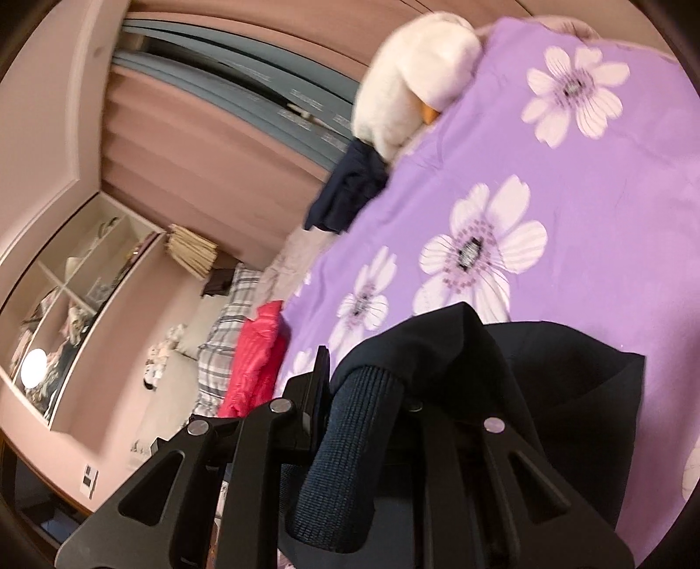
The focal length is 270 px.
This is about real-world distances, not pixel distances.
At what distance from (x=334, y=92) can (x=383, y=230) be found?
0.871m

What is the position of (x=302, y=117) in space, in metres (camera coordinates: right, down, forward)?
(-0.222, -0.854, 1.160)

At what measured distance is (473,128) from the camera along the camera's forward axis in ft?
1.409

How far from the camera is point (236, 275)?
1573 millimetres

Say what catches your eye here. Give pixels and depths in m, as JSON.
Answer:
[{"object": "folded navy garment", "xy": [350, 187], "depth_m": 0.628}, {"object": "ribbed cuff", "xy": [345, 451], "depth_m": 0.064}, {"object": "red padded jacket", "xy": [258, 358], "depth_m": 0.875}, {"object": "white plush duck", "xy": [411, 70], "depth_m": 0.448}, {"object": "bedspread", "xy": [546, 174], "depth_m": 0.238}]

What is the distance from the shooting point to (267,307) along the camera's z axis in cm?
105.2

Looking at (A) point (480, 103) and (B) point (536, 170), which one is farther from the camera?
(A) point (480, 103)

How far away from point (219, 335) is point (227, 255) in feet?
2.541

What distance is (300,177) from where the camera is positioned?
1366mm

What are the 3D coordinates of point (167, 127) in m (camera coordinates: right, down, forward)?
(-1.067, -0.945, 1.136)

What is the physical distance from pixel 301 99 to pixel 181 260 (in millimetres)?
1378

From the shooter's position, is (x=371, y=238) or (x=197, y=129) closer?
(x=371, y=238)

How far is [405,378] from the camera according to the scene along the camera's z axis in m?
0.088

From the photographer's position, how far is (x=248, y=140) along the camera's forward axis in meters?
1.216

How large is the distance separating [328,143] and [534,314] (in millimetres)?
1265

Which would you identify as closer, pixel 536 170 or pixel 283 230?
pixel 536 170

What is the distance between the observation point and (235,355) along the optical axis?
3.179ft

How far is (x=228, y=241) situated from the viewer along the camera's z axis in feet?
5.771
